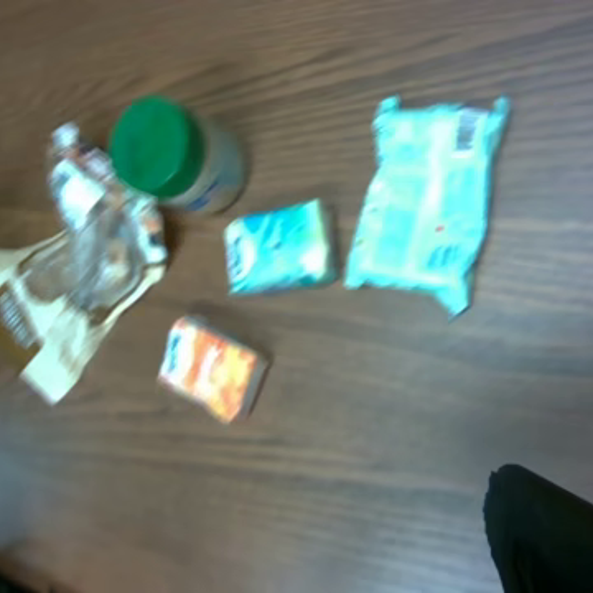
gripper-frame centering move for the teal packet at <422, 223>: 0.113 meters right, then 0.024 meters down
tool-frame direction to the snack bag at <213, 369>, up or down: down
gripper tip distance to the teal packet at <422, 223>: 0.267 meters
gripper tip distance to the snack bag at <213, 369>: 0.291 meters
